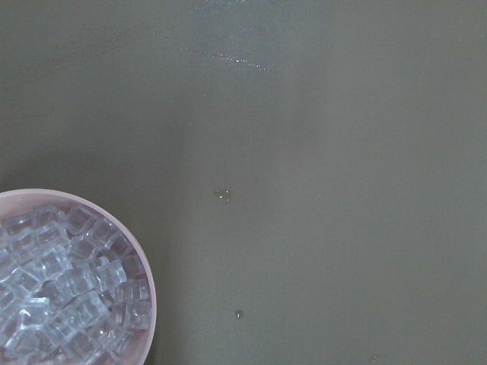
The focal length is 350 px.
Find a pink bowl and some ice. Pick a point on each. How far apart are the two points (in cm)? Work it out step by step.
Pink bowl: at (16, 201), depth: about 30.6 cm
Ice: at (110, 274), depth: about 32.9 cm
Difference in the image plane: about 10.1 cm
Depth difference = 32.9 - 30.6 = 2.3 cm
Straight-line distance = sqrt(difference in the image plane^2 + depth difference^2) = sqrt(10.1^2 + 2.3^2) = 10.4 cm
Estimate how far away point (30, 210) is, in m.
0.328
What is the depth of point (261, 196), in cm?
40.0
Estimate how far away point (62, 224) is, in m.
0.326
